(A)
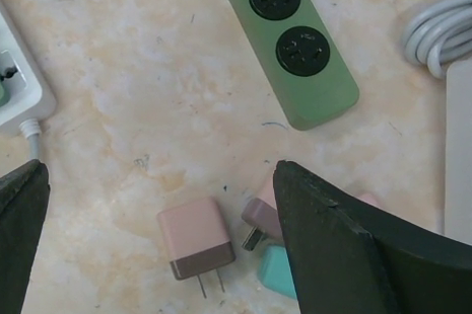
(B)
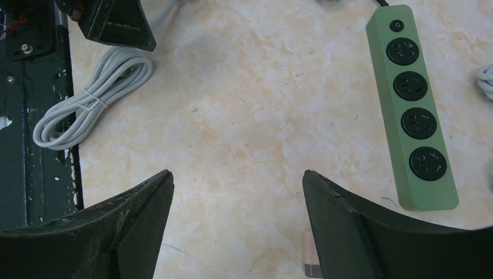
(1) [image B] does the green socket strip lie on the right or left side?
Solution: right
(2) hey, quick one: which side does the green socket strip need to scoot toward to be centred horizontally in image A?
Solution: left
